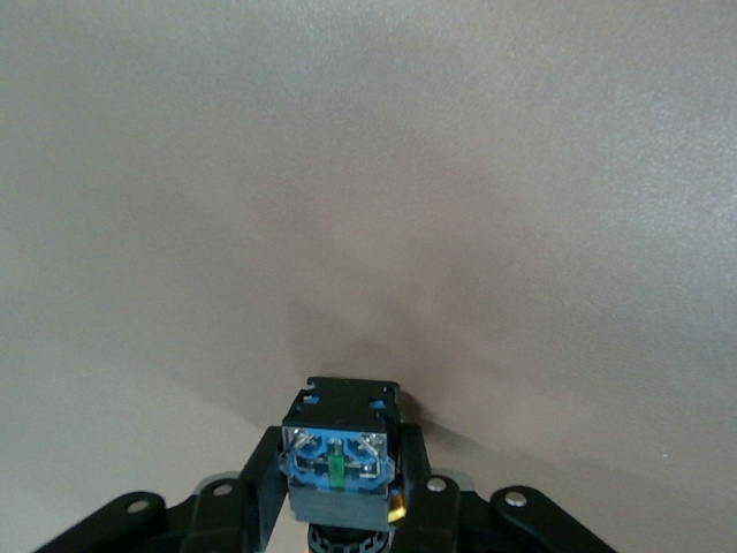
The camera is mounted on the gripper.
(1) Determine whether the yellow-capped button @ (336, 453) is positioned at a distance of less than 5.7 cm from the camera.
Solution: Nope
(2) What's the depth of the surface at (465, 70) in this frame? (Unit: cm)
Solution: 11.6 cm
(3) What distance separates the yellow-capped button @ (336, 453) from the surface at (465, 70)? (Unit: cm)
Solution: 11.4 cm
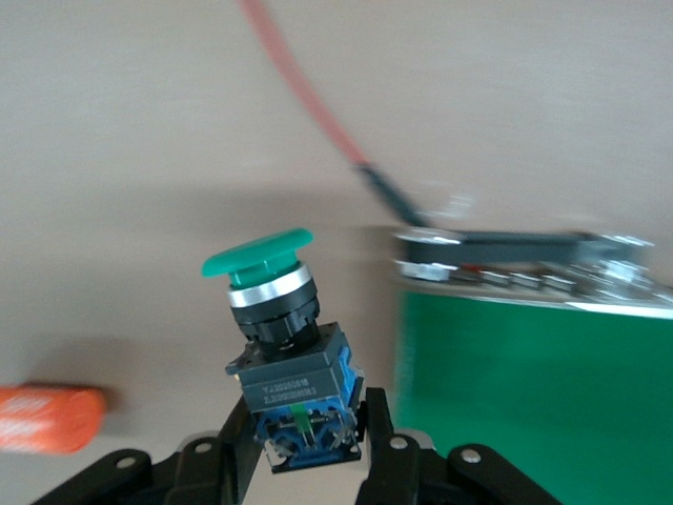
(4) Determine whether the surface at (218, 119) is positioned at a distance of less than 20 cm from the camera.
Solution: Nope
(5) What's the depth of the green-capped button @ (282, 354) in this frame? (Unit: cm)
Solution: 13.2 cm
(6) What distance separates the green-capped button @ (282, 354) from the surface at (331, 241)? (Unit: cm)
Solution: 14.2 cm
